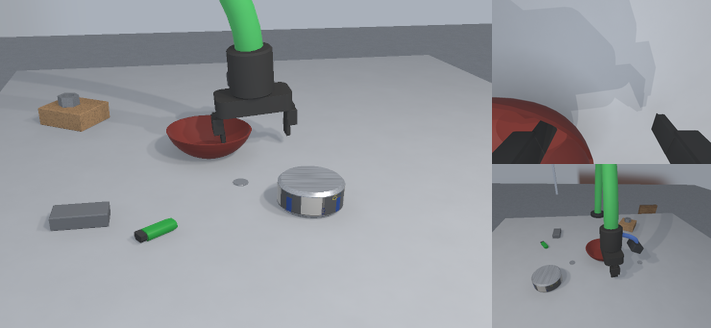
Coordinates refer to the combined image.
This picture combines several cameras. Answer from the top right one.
For this image, determine the depth of the bowl at (518, 122). (in millimeters)
Answer:
90 mm.
Compare the depth of pixel (643, 160) and pixel (547, 50). Which is farther?
Answer:
Pixel (643, 160).
how much further back is pixel (638, 127) compared to pixel (500, 83)
(in millimeters)
Answer:
34 mm.
I want to know how far pixel (670, 8) is from pixel (520, 61). (in millimeters)
Answer:
124 mm.
What's the distance from my viewpoint to pixel (670, 8), in millimeters?
Answer:
67 mm.
How far is pixel (510, 91) from where the picture was taken, in millimeters?
Answer:
81 mm.
Can you measure the bowl at (518, 122) to pixel (510, 91), in millimeters?
Answer:
33 mm.
